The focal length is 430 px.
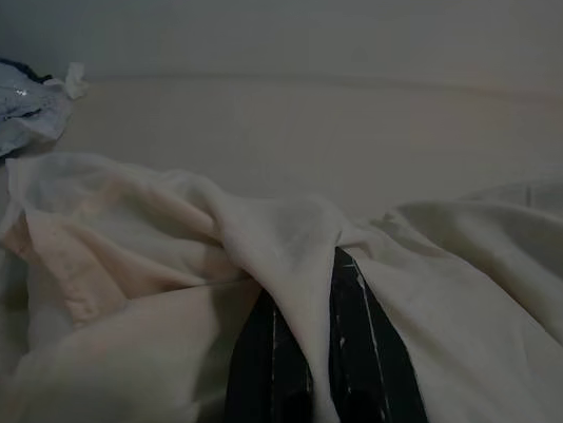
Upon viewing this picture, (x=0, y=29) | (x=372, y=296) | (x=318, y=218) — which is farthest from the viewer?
(x=0, y=29)

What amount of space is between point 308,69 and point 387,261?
806mm

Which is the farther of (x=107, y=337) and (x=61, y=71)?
(x=61, y=71)

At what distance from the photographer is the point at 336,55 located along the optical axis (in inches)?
34.06

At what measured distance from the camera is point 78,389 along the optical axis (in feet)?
0.296

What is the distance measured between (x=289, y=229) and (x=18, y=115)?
776mm

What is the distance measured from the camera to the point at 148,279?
12.3 centimetres

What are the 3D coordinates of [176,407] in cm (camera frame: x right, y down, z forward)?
(-2.1, 4.0, 8.6)

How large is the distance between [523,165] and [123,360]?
86.2cm

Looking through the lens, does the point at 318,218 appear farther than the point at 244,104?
No

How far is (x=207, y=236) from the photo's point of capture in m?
0.124

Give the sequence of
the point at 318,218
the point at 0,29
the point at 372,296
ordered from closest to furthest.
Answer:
the point at 372,296 < the point at 318,218 < the point at 0,29

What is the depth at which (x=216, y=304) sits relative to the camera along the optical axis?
0.352 feet

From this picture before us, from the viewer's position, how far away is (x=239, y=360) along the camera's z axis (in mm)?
72

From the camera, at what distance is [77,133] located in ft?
2.395

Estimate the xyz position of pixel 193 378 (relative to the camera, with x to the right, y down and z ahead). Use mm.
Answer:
(-19, 36, 92)

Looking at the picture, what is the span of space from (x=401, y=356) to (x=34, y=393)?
7.7 cm

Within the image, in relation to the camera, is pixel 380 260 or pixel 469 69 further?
pixel 469 69

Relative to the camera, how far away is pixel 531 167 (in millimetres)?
798

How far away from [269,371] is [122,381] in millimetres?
41

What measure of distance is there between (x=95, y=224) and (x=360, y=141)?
0.696m

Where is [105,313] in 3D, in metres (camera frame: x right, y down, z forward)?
(-0.050, 0.029, 0.121)

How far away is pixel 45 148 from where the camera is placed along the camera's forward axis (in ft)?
2.288
